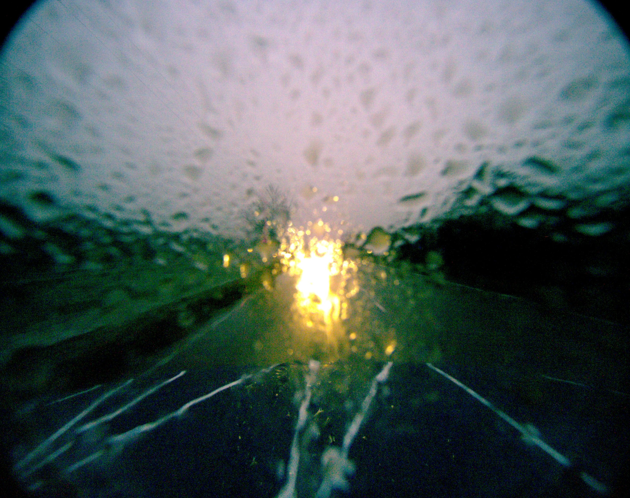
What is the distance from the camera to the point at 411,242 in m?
23.9

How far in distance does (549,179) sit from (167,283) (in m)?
43.7

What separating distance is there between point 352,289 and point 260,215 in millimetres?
24078

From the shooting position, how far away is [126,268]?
64787mm

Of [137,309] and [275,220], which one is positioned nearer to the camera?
[137,309]

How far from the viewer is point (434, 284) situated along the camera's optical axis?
9.53 meters

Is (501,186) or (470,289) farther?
(501,186)

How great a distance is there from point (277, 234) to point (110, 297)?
2111cm

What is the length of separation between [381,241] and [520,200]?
93.2ft

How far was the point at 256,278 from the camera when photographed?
13.1 metres

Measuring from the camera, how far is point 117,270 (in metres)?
58.6

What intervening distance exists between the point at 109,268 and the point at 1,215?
6091cm

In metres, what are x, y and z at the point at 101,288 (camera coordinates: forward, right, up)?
(31.73, -30.79, -5.33)

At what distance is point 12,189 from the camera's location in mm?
16528

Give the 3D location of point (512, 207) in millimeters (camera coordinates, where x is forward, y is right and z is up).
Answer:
(13125, 11655, 2606)

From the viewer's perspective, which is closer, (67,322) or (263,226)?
(67,322)

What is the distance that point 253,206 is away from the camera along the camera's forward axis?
2991 cm

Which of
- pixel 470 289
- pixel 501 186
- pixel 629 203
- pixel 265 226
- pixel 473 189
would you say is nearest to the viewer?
pixel 470 289

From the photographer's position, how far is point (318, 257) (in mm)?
20008

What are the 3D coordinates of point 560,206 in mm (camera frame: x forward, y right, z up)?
(11355, 12542, 2311)

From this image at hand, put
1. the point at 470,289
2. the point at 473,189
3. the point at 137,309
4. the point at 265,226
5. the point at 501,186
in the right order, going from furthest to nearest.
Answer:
the point at 265,226 > the point at 137,309 > the point at 473,189 > the point at 501,186 > the point at 470,289

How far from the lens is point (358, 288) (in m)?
9.09

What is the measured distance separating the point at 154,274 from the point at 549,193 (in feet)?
202
